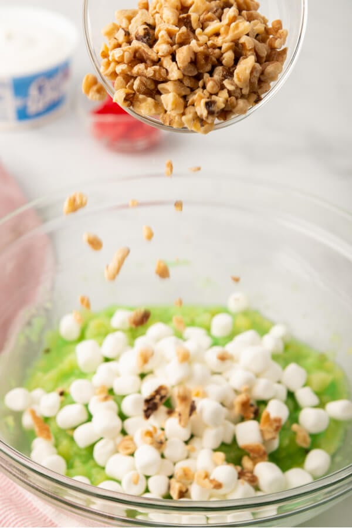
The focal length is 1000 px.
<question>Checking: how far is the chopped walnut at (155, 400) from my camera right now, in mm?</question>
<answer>Around 377 mm</answer>
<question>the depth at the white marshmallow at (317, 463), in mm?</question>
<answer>Around 371 mm</answer>
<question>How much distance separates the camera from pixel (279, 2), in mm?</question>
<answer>Around 346 mm</answer>
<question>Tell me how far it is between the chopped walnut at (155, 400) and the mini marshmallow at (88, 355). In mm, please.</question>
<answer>Around 38 mm</answer>
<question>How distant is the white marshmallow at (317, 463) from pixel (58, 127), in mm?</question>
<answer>Around 238 mm</answer>
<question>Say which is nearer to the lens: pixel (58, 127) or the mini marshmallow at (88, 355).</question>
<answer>The mini marshmallow at (88, 355)</answer>
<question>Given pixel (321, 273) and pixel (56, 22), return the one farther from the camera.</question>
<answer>Pixel (56, 22)</answer>
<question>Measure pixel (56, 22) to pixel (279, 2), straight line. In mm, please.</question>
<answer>Around 188 mm</answer>
